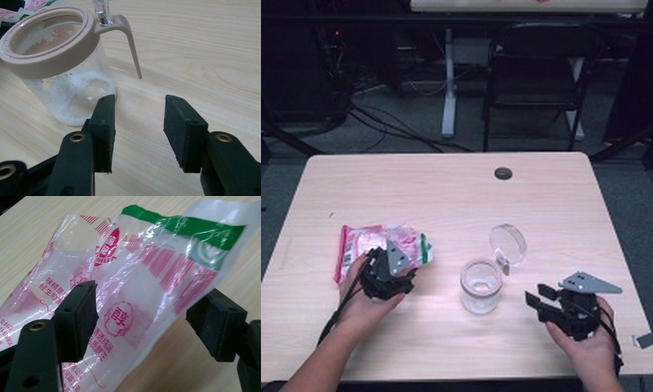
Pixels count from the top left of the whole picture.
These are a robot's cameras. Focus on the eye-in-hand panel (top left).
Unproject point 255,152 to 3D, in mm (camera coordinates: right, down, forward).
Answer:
(104, 45, 149)

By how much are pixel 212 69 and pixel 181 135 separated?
0.520ft

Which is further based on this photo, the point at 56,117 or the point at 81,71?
the point at 56,117

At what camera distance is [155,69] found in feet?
0.735

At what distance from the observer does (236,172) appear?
0.054m

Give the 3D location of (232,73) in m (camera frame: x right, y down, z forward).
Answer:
(0.116, -0.027, 0.203)

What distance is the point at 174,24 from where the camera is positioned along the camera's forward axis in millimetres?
280

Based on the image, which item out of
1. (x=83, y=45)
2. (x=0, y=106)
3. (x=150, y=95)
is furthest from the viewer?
(x=0, y=106)

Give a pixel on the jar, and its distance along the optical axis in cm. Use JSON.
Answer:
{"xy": [71, 94], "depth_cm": 14.8}

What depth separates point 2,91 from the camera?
24.3 centimetres

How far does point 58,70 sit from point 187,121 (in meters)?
0.095

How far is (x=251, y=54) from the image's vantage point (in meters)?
0.217

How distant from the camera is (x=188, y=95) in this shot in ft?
0.636

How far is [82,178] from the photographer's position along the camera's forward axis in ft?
0.164

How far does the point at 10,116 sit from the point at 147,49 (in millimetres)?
198

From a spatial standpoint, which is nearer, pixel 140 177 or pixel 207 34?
pixel 140 177

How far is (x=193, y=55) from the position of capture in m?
0.230

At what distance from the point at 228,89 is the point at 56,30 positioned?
185 mm
